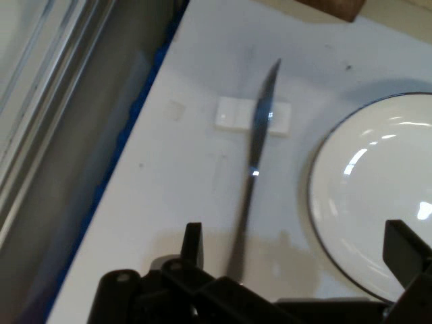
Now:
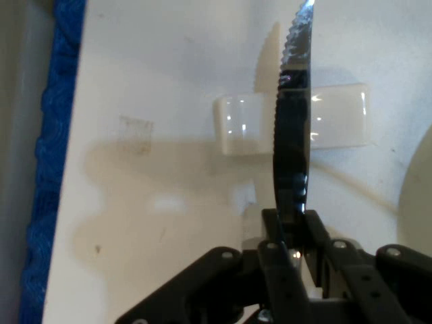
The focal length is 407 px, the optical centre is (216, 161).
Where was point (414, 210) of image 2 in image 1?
[306, 176]
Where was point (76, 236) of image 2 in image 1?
[132, 156]
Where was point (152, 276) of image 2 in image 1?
[164, 185]
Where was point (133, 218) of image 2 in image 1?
[163, 152]
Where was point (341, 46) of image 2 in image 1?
[286, 86]
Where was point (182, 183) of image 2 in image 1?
[192, 139]
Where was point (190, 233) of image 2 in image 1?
[189, 166]
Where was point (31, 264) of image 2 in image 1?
[91, 211]
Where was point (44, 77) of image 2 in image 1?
[136, 96]
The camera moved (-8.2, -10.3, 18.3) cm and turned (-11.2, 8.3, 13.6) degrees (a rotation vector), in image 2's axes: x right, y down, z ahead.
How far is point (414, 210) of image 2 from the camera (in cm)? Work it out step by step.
Match in image 1: (306, 176)
Lens distortion: small
Corrected for the turn = (306, 176) rotated by (11.2, -8.3, -13.6) degrees = (239, 82)
Disparity in x = 239 - 414 = -175 px
Pixels from centre = 239 - 216 = 23 px
Depth = (focal length × move right - pixels from centre × move ahead) / disparity = (407 × (-8.2) - 23 × 18.3) / (-175) = (-3337.4 - 420.9) / (-175) = -3758.3 / (-175) = 21.5 cm
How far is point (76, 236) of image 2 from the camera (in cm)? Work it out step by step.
Match in image 1: (132, 156)
Lens distortion: small
Corrected for the turn = (132, 156) rotated by (11.2, -8.3, -13.6) degrees = (58, 103)
Disparity in y = 103 - 236 = -133 px
Pixels from centre = 103 - 161 = -58 px
Depth = (focal length × move down - pixels from centre × move ahead) / disparity = (407 × (-10.3) - (-58) × 18.3) / (-133) = (-4192.1 - (-1061.4)) / (-133) = -3130.7 / (-133) = 23.5 cm
